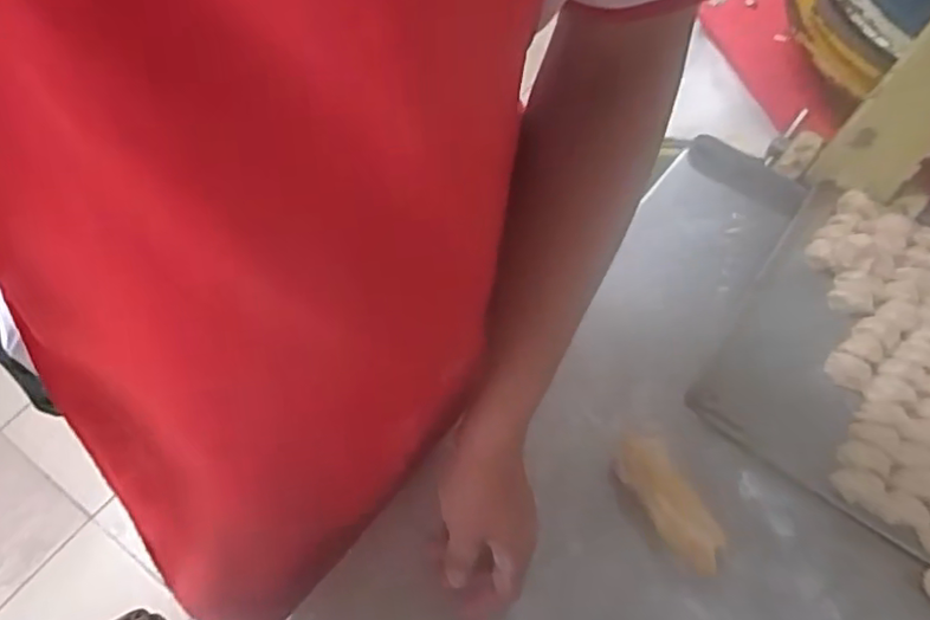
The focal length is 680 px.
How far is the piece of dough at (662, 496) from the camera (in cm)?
58.1
